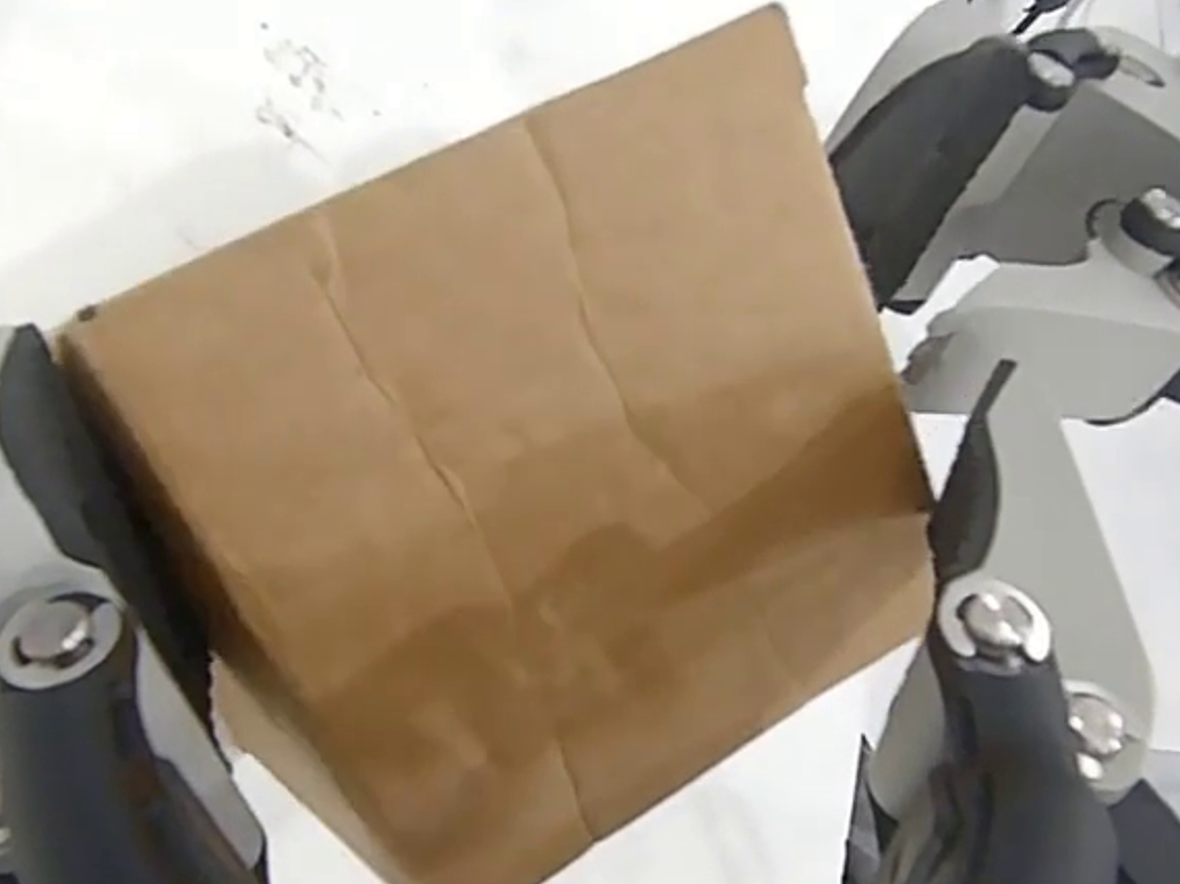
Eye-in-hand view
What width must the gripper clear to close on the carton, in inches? 3.3 inches
